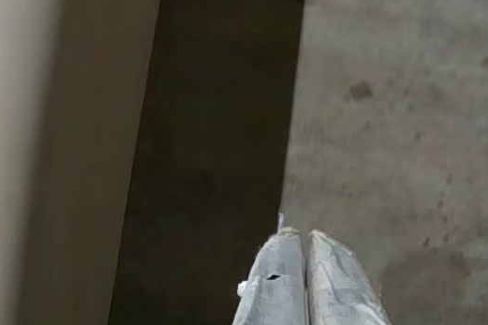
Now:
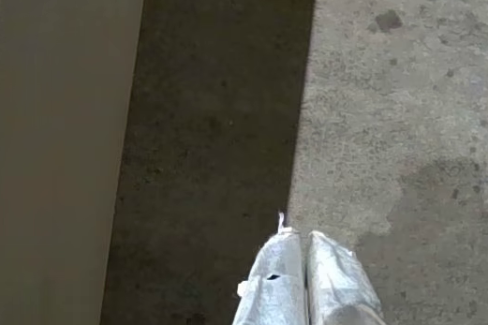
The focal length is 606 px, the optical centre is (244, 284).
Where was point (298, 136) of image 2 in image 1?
[283, 190]
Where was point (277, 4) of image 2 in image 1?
[263, 76]
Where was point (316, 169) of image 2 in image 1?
[299, 220]
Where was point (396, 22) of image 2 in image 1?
[368, 92]
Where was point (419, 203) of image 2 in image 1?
[394, 251]
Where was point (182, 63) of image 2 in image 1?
[177, 126]
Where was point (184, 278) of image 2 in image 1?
[177, 320]
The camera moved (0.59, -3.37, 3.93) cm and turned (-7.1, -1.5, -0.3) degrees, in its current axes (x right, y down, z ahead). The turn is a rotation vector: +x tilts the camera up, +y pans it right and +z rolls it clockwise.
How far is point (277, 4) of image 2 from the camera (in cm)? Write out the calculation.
Same point in image 1: (263, 76)
Lens distortion: small
Corrected for the turn = (263, 76) rotated by (7.1, 1.5, 0.3) degrees = (282, -12)
Shift in y = -12 - 4 = -16 px
Pixels from centre = -12 - 284 = -296 px
Depth = (focal length * move down - pixels from centre * move ahead) / shift = (606 * (-3.37) - (-296) * 3.93) / (-16) = (-2042.22 - (-1163.28)) / (-16) = -878.94 / (-16) = 54.9 cm
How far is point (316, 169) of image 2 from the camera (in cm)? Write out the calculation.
Same point in image 1: (299, 220)
Lens distortion: small
Corrected for the turn = (299, 220) rotated by (7.1, 1.5, 0.3) degrees = (317, 143)
Shift in y = 143 - 169 = -26 px
Pixels from centre = 143 - 284 = -141 px
Depth = (focal length * move down - pixels from centre * move ahead) / shift = (606 * (-3.37) - (-141) * 3.93) / (-26) = (-2042.22 - (-554.13)) / (-26) = -1488.09 / (-26) = 57.2 cm
